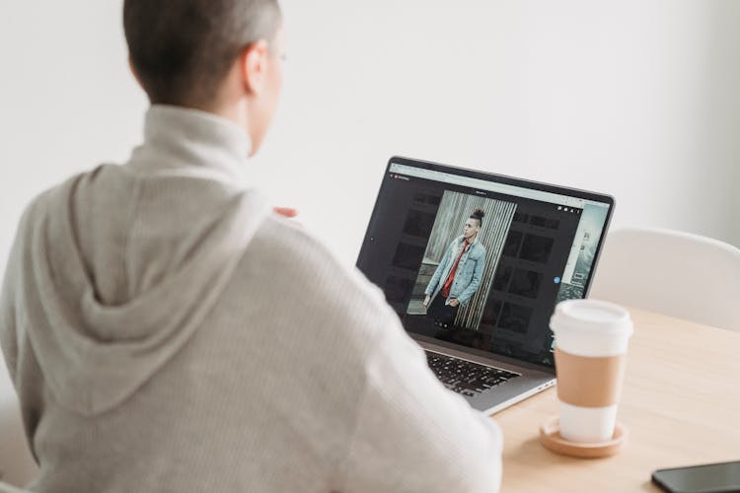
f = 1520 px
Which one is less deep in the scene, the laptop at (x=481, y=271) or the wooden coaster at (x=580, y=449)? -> the wooden coaster
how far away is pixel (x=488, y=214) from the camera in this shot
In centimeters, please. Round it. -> 198 centimeters
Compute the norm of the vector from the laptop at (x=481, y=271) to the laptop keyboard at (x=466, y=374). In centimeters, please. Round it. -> 15 centimeters
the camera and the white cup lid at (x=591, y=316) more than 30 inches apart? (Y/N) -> Y
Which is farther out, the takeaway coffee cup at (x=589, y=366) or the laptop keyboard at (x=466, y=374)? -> the laptop keyboard
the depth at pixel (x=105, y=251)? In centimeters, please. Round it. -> 141 centimeters
